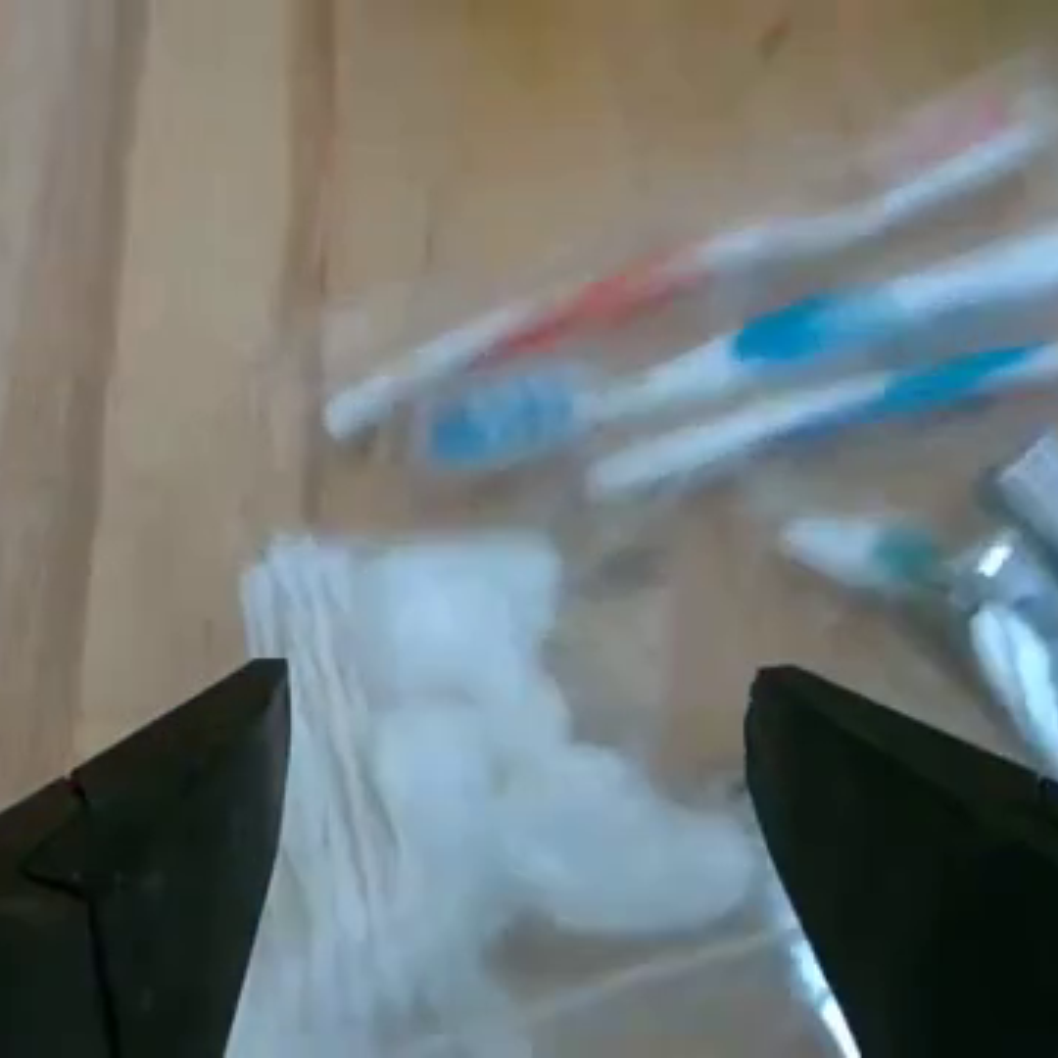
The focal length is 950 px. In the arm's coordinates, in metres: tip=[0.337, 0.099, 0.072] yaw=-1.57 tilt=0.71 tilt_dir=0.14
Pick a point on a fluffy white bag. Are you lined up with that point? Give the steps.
Fluffy white bag: pixel (474, 739)
Going straight down, the gripper lands at: (521, 758)
Error right in the image ≈ -0.008 m
Error up in the image ≈ 0.004 m
Image right, in the arm's axes = (cos(yaw), sin(yaw)) = (cos(-1.57), sin(-1.57)) = (0.001, -1.000)
Image up, in the arm's axes = (-sin(yaw), cos(yaw)) = (1.000, 0.001)
Move = error right × image right + error up × image up = -0.008 × (0.001, -1.000) + 0.004 × (1.000, 0.001) = (0.004, 0.008) m
New position = tip + move = (0.337, 0.099) + (0.004, 0.008) = (0.341, 0.107) m
Distance to move = √(0.004² + 0.008²) = 0.009 m
Lined up (within 0.02 m)? 0.009 < 0.02, so yes
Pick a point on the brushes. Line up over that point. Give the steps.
Brushes: pixel (856, 307)
Going straight down, the gripper lands at: (521, 758)
Error right in the image ≈ 0.069 m
Error up in the image ≈ 0.087 m
Image right, in the arm's axes = (cos(yaw), sin(yaw)) = (cos(-1.57), sin(-1.57)) = (0.001, -1.000)
Image up, in the arm's axes = (-sin(yaw), cos(yaw)) = (1.000, 0.001)
Move = error right × image right + error up × image up = 0.069 × (0.001, -1.000) + 0.087 × (1.000, 0.001) = (0.087, -0.069) m
New position = tip + move = (0.337, 0.099) + (0.087, -0.069) = (0.424, 0.030) m
Distance to move = √(0.087² + (-0.069)²) = 0.111 m
Lined up before moving (within 0.02 m)? 0.111 ≥ 0.02, so no
